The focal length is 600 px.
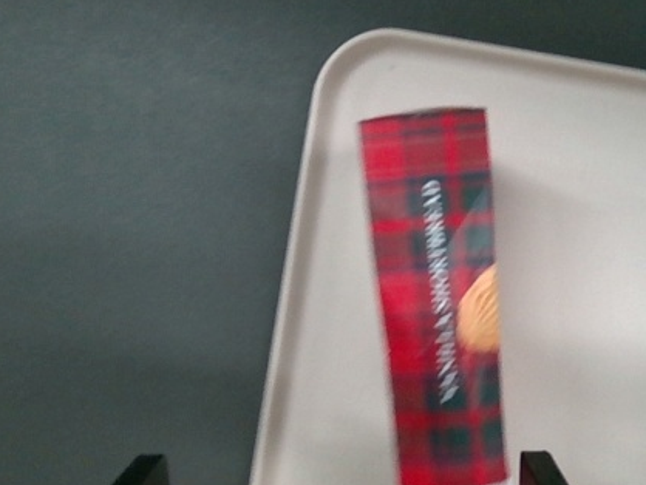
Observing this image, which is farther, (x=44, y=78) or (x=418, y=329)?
(x=44, y=78)

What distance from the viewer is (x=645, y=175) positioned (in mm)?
274

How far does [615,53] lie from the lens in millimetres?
276

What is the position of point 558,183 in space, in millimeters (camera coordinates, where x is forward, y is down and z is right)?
(280, -29, 114)

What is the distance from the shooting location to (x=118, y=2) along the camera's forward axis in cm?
30.9

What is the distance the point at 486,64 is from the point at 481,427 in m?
0.174

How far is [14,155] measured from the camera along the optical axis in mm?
319

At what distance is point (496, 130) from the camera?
0.932ft

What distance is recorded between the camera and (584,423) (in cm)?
28.0

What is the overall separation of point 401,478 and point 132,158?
20.3cm

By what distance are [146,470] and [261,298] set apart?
166mm

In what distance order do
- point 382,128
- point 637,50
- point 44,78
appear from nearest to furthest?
1. point 382,128
2. point 637,50
3. point 44,78

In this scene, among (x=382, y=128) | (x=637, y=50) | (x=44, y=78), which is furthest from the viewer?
(x=44, y=78)

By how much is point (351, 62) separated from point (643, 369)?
206 millimetres

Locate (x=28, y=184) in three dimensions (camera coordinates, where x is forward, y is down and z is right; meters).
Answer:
(0.318, -0.029, -0.147)

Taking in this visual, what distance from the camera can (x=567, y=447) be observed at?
0.282m

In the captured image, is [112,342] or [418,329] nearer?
[418,329]

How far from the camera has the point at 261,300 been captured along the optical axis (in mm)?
304

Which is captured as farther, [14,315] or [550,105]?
[14,315]

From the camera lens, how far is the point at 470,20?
285 millimetres

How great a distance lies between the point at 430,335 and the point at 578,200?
129 millimetres

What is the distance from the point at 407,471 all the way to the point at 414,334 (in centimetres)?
5.0

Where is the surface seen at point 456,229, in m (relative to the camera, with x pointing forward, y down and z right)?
(0.195, -0.004, 0.044)
